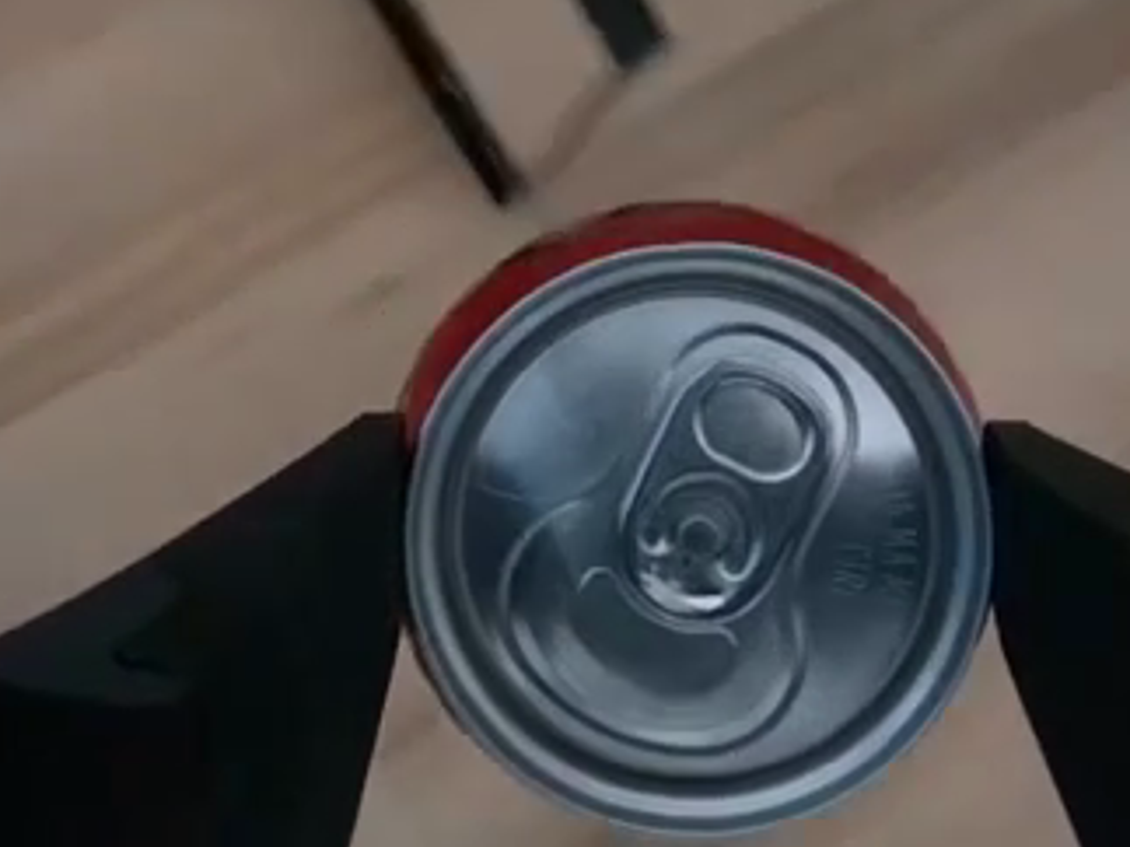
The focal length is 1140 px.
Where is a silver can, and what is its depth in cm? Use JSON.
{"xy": [697, 505], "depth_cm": 10.2}
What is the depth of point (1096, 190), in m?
0.396
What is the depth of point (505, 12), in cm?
30.6
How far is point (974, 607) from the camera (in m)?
0.101
